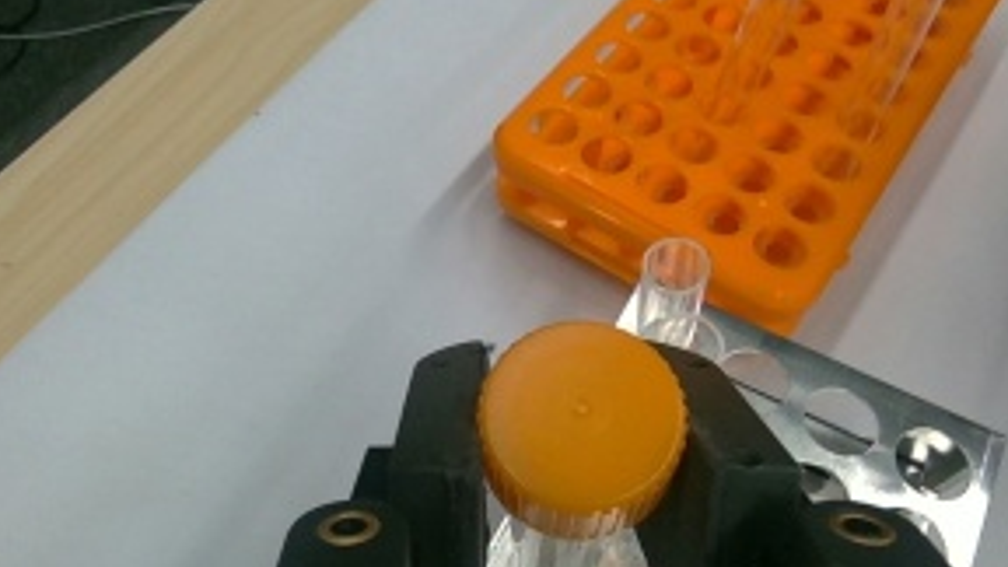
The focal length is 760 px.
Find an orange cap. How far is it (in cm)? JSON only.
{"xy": [579, 397], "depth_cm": 8.5}
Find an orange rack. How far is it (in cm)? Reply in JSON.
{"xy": [628, 173], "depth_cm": 26.3}
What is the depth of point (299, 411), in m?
0.275
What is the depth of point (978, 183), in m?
0.322
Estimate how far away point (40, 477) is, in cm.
26.3
